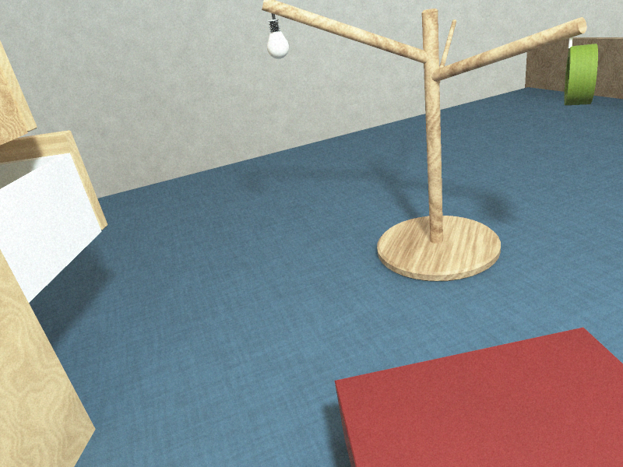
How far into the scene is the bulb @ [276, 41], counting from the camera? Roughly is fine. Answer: Approx. 18 inches.
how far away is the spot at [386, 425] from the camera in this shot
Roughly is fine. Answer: Approx. 12 inches.
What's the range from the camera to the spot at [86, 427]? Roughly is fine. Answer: Approx. 16 inches.
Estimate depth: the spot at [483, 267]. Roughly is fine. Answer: Approx. 21 inches.
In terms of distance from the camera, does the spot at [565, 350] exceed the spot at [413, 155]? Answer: Nope.
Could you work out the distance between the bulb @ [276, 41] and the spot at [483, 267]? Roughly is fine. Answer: Approx. 13 inches.
